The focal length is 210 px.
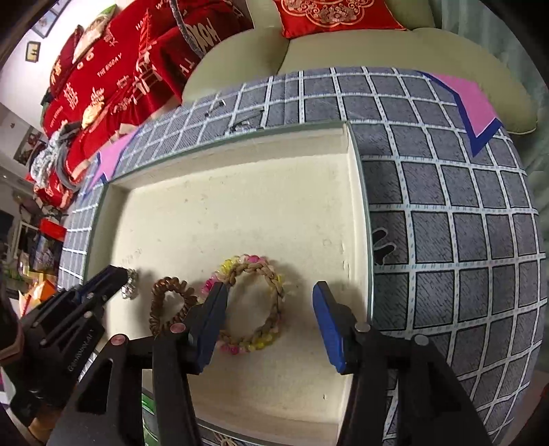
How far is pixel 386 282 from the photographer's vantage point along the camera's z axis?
11.9cm

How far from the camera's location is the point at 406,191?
0.130 metres

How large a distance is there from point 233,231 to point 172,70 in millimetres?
676

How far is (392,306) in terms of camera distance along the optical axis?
0.372ft

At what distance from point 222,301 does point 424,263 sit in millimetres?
130

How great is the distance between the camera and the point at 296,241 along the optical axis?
145mm

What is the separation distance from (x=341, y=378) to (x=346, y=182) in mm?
138

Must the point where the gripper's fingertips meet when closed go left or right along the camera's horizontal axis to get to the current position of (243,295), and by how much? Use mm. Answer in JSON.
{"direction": "left", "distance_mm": 19}

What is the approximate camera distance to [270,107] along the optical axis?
0.643ft

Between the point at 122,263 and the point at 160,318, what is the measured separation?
9.5cm

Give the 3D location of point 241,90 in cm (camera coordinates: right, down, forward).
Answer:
(-3.6, -18.6, 22.6)

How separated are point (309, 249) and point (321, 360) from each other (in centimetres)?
7.5

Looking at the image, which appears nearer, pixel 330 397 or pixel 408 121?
pixel 330 397

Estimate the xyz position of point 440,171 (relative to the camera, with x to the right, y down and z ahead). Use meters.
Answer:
(0.139, -0.052, 0.124)

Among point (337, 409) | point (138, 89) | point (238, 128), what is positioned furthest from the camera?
point (138, 89)

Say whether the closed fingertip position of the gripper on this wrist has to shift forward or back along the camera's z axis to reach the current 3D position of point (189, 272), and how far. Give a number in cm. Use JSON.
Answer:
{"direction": "forward", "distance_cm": 3.6}

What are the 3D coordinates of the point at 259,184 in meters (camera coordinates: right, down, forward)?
(-0.007, -0.041, 0.168)

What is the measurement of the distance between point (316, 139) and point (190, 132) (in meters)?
0.170

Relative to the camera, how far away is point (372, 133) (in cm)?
15.1

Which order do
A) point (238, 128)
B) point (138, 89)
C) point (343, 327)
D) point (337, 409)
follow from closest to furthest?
point (343, 327)
point (337, 409)
point (238, 128)
point (138, 89)

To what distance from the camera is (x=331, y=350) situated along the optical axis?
76 mm

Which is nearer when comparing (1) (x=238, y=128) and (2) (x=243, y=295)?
(2) (x=243, y=295)

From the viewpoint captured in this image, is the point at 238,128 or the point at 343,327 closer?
the point at 343,327

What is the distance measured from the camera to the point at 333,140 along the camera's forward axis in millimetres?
139

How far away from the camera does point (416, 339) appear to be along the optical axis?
2.50 inches

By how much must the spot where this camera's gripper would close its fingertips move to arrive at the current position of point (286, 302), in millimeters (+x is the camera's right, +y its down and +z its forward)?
(11, 8, 5)

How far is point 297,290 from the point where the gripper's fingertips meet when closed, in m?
0.019
